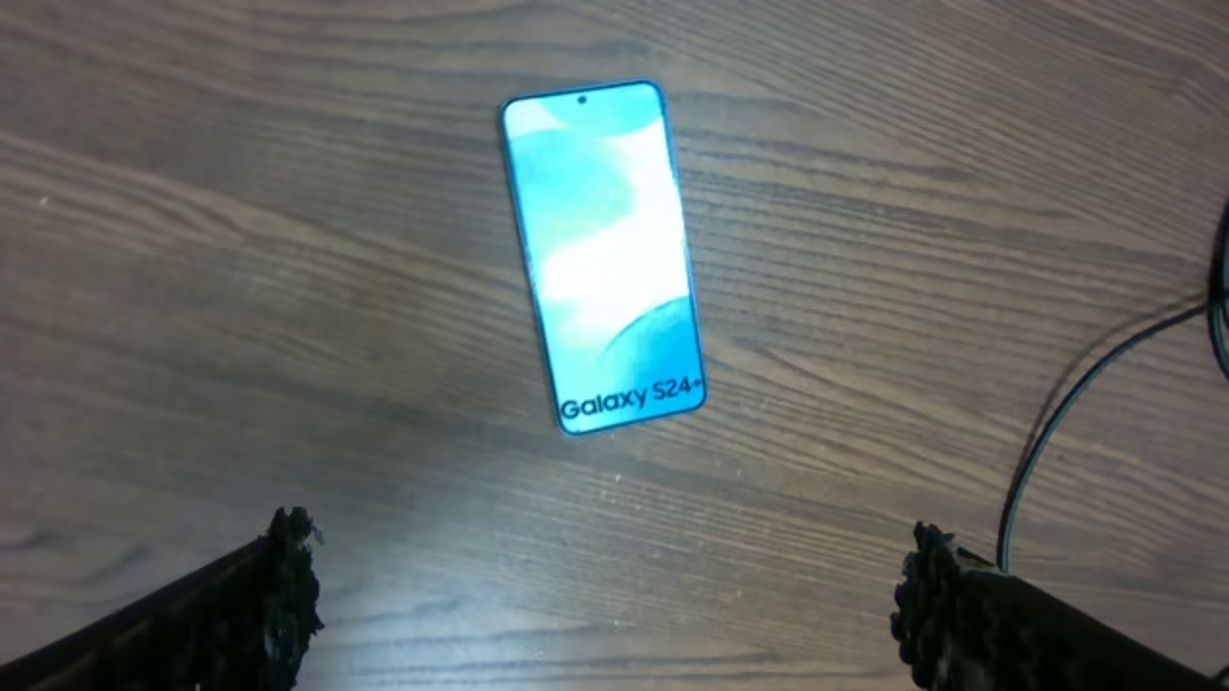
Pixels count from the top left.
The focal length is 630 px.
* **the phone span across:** 76 mm
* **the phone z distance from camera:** 281 mm
